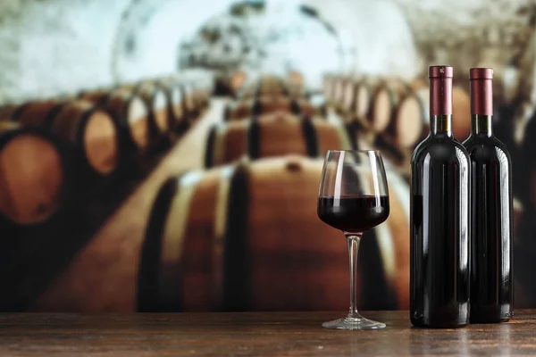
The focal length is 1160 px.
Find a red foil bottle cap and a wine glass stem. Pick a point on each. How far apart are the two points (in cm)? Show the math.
Red foil bottle cap: at (440, 90), depth ≈ 140.5 cm
Wine glass stem: at (353, 272), depth ≈ 144.2 cm
Difference in the image plane ≈ 24.7 cm
Depth difference = 144.2 - 140.5 = 3.7 cm
Distance = √(difference in the image plane² + depth difference²) = √(24.7² + 3.7²) = 25.0 cm
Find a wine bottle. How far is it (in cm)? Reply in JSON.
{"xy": [439, 216], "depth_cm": 140.5}
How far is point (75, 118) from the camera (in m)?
1.68
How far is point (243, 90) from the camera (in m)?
1.69
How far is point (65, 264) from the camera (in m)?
1.67
